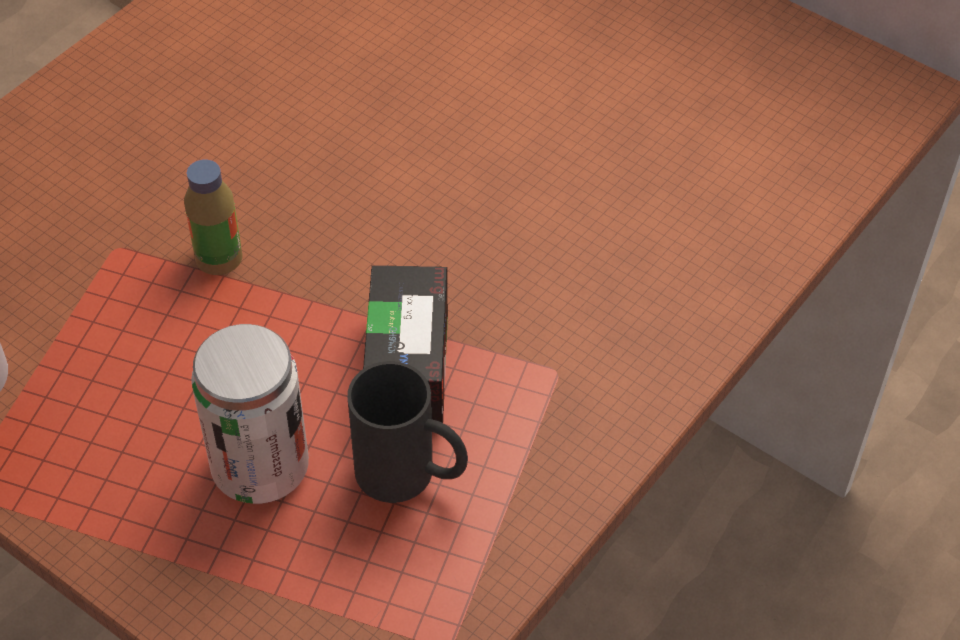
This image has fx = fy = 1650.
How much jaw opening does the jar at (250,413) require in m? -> 0.08 m.
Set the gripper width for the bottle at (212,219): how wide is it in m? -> 0.04 m.
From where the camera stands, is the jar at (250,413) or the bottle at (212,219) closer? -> The jar.
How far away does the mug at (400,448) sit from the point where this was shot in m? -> 1.34 m.
